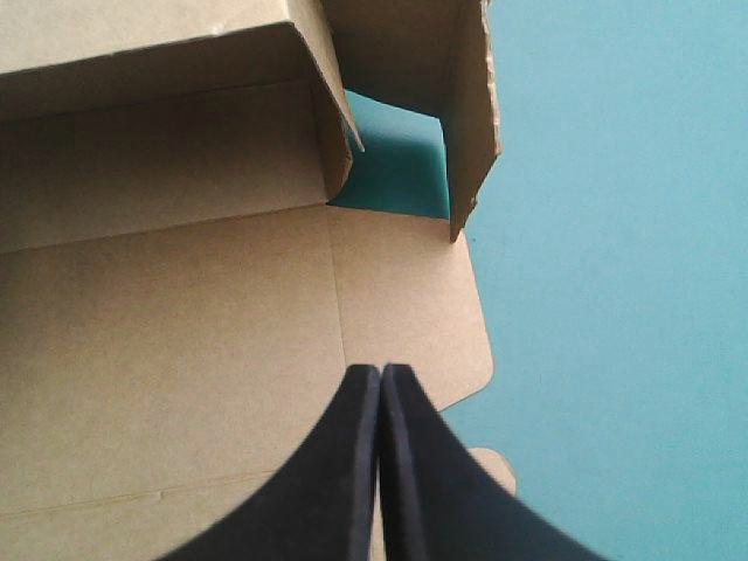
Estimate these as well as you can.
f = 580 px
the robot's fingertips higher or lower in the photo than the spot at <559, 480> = higher
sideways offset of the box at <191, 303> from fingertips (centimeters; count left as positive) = +12.8
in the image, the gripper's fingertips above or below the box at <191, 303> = below
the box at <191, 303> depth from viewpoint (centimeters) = 40.2
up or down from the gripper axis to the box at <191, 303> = down
